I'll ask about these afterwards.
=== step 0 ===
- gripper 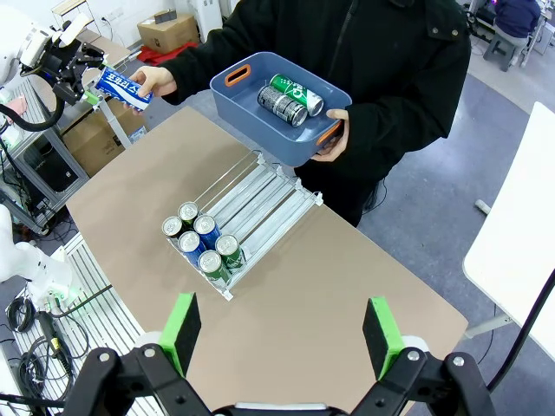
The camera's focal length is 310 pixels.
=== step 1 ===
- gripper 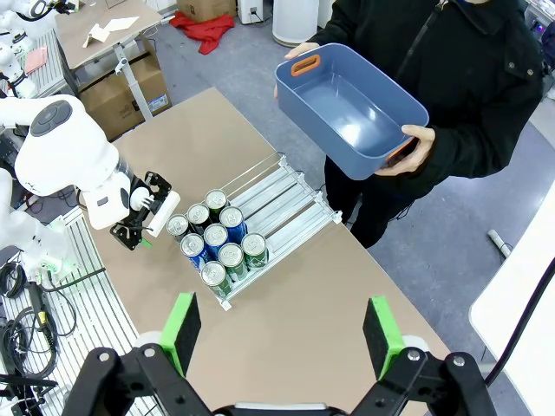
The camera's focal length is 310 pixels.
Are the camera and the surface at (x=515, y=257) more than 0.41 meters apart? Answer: yep
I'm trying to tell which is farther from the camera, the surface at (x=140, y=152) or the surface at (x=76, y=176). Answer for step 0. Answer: The surface at (x=76, y=176) lies farther out.
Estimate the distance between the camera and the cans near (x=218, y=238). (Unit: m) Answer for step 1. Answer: About 0.65 meters.
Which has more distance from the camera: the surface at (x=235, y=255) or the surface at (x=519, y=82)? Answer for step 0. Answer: It would be the surface at (x=519, y=82).
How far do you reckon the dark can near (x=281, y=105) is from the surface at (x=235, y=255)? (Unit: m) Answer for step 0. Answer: Approximately 0.35 meters.
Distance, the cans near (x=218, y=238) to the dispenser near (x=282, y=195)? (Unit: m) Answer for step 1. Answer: Roughly 0.26 meters in a straight line.
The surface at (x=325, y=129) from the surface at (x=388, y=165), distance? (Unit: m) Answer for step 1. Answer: It comes to 0.15 meters.
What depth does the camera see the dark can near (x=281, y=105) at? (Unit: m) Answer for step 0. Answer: 0.65 meters.
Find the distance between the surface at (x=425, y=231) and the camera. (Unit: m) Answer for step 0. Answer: The depth is 1.78 meters.
